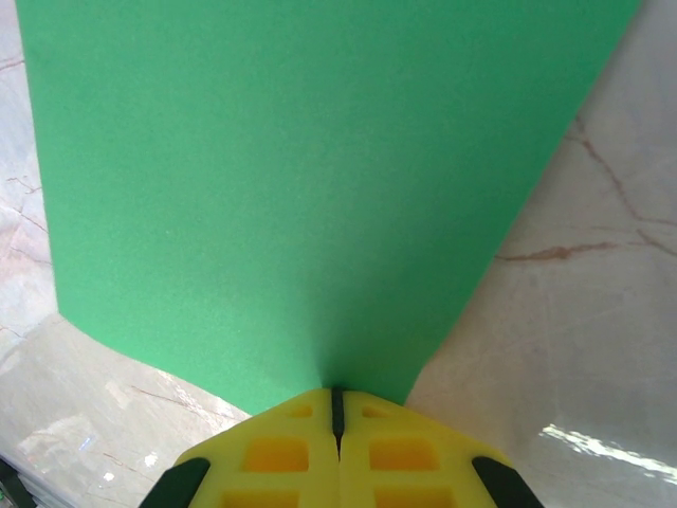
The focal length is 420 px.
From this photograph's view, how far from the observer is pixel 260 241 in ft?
0.260

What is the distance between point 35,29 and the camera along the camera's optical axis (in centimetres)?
8.1

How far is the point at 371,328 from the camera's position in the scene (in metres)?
0.077

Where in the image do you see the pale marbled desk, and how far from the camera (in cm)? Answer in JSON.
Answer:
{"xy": [592, 319], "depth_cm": 5.8}

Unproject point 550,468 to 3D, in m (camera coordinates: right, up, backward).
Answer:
(0.039, -0.038, -0.074)

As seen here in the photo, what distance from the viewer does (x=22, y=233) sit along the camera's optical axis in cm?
12.6

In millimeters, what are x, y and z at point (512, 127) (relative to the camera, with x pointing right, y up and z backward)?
(22, 16, -51)

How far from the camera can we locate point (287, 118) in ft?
0.212

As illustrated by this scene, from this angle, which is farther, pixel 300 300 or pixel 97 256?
pixel 97 256

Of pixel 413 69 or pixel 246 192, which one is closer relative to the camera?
pixel 413 69

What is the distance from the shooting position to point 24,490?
0.323 m

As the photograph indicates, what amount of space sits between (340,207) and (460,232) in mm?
19

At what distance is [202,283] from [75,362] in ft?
0.319

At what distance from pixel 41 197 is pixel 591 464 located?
13.9 centimetres

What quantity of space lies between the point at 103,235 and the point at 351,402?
73mm

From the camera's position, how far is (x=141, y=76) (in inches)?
2.89

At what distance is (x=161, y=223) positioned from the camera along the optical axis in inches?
3.55
